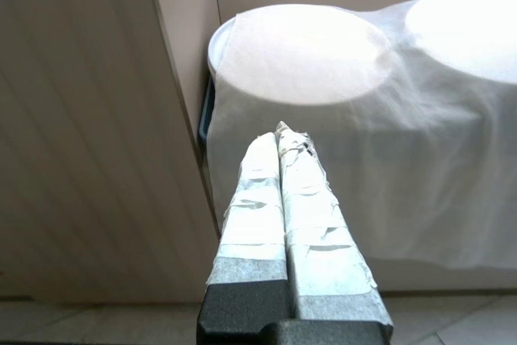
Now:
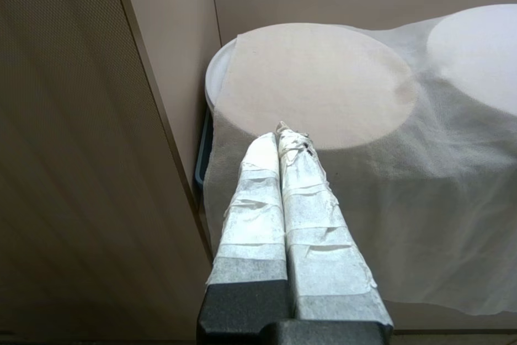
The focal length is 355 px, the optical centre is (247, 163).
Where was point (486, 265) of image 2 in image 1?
[459, 217]
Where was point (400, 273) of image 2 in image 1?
[383, 226]
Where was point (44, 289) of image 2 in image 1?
[61, 247]
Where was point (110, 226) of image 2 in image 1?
[125, 178]
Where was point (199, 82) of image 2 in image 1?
[202, 51]
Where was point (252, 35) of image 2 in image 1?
[250, 14]
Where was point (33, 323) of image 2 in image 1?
[48, 286]
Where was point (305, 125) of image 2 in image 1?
[296, 87]
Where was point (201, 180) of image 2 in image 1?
[204, 135]
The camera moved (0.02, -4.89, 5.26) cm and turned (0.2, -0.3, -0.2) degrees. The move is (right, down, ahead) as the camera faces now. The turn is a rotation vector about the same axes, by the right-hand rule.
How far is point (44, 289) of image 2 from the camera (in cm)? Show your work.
In image 1: (61, 247)
Lens distortion: small
Without the rotation = (61, 247) rotated by (-0.2, 0.3, 0.2) degrees = (63, 247)
Disparity in y = 247 - 289 = -42 px
Pixels from centre = 247 - 163 = 84 px
Depth = (focal length × move down - pixels from centre × move ahead) / disparity = (355 × (-4.89) - 84 × 5.26) / (-42) = (-1735.95 - 441.84) / (-42) = -2177.79 / (-42) = 51.9 cm
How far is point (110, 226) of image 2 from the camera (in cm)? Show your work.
In image 1: (125, 178)
Lens distortion: small
Without the rotation = (125, 178) rotated by (-0.2, 0.3, 0.2) degrees = (127, 179)
Disparity in y = 179 - 226 = -47 px
Pixels from centre = 179 - 163 = 16 px
Depth = (focal length × move down - pixels from centre × move ahead) / disparity = (355 × (-4.89) - 16 × 5.26) / (-47) = (-1735.95 - 84.16) / (-47) = -1820.11 / (-47) = 38.7 cm
